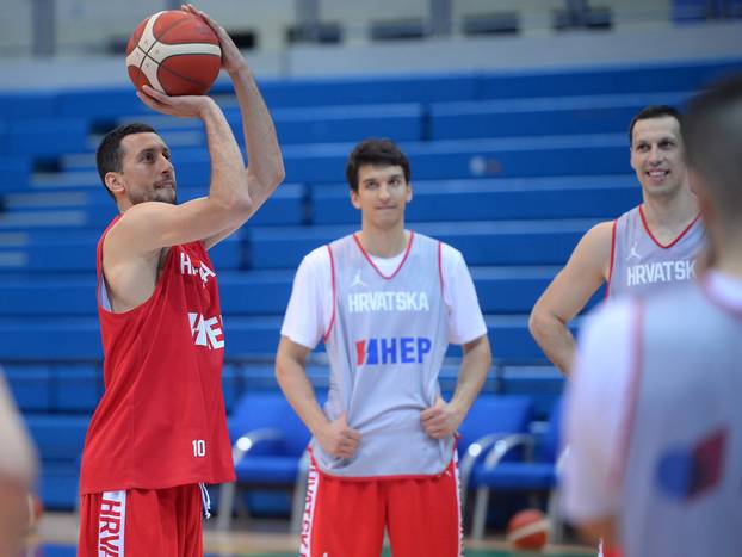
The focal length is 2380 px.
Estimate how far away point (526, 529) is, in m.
15.02
